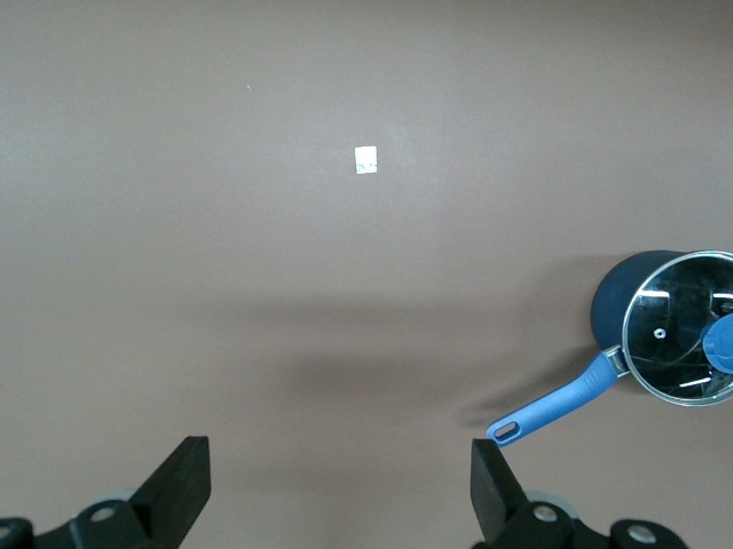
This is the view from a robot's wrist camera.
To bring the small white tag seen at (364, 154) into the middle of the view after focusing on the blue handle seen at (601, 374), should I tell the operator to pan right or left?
Left

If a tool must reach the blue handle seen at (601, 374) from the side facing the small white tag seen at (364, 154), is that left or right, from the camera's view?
Left

